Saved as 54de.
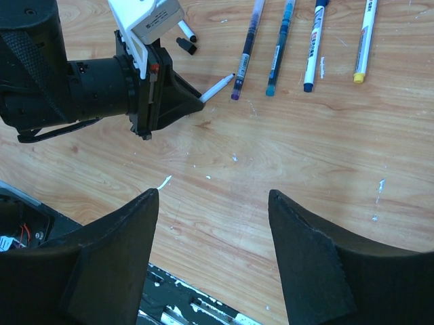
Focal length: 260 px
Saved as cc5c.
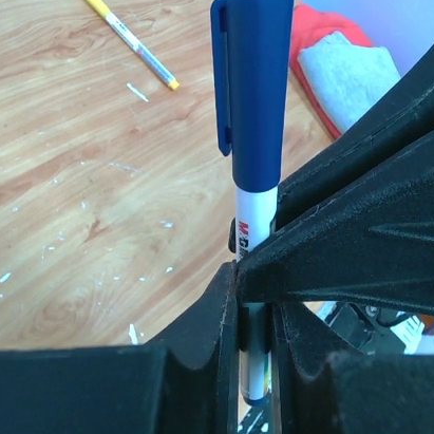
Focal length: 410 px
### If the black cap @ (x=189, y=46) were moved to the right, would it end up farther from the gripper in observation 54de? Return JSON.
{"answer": false}

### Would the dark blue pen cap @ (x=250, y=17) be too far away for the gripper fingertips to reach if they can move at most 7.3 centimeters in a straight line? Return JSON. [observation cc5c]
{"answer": true}

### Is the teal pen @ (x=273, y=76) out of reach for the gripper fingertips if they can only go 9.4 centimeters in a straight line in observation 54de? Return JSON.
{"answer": true}

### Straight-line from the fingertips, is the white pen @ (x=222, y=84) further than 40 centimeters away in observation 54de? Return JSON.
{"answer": false}

